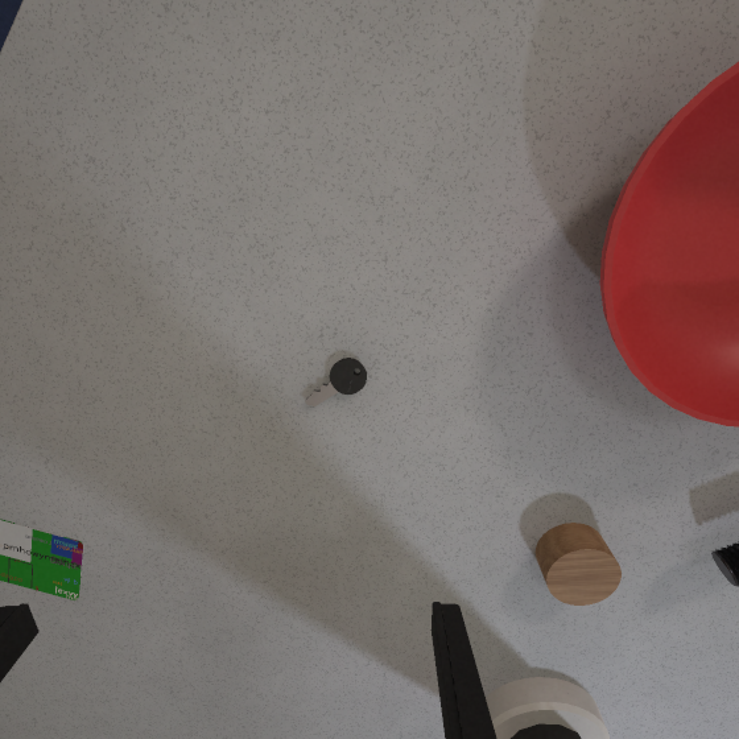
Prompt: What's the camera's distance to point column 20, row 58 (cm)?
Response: 20.4 centimeters

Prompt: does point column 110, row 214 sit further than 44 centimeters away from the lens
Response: nope

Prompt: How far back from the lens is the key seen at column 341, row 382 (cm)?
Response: 24.6 centimeters

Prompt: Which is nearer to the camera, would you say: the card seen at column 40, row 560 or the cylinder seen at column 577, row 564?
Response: the cylinder

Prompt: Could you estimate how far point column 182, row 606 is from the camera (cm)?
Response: 31.5 centimeters

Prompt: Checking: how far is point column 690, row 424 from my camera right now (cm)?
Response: 24.9 centimeters

